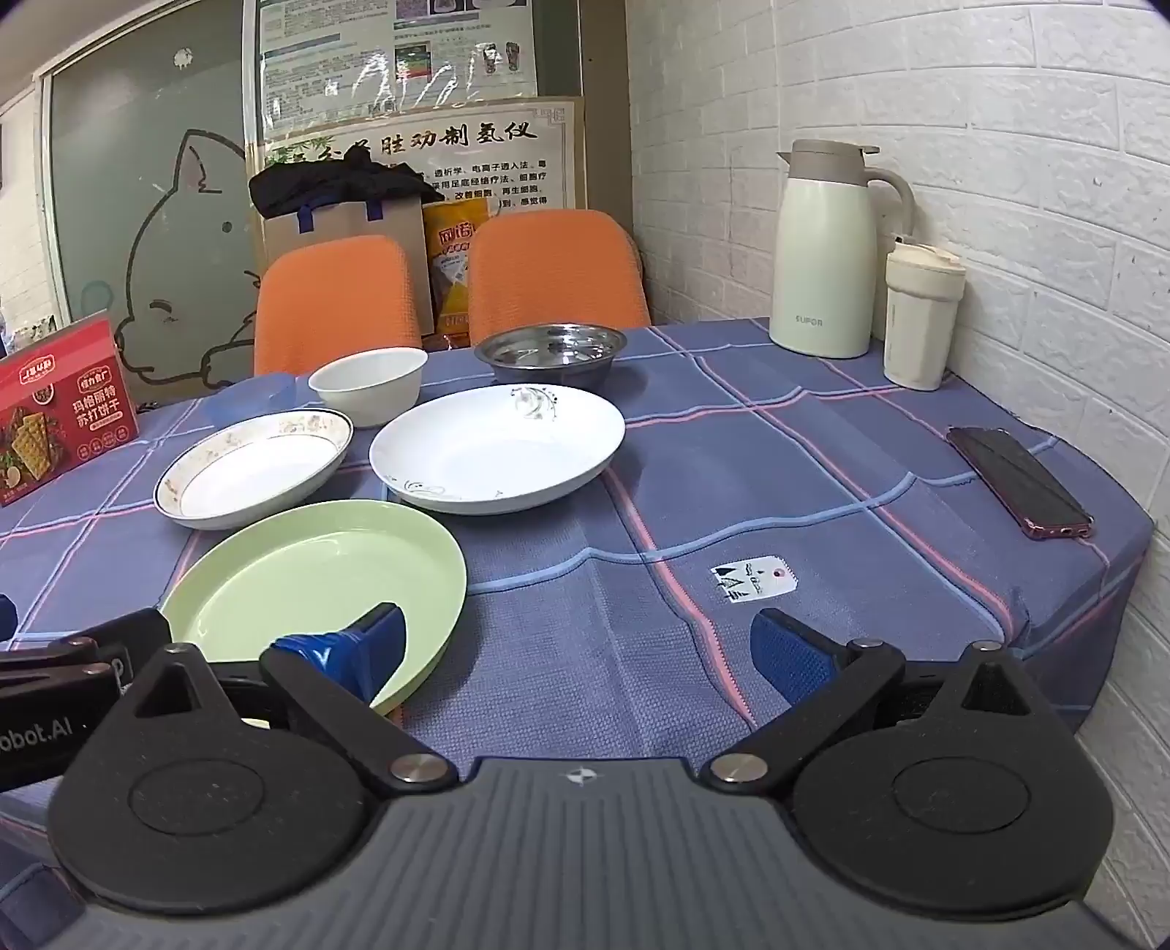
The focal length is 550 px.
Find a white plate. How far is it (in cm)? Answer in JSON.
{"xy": [493, 450], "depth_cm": 41.4}
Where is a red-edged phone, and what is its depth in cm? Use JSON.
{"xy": [1046, 509], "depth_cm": 28.7}
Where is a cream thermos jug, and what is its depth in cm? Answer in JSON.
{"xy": [826, 232], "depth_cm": 52.6}
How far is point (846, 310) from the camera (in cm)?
55.7
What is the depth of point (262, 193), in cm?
106.3
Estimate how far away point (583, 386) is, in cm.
49.3
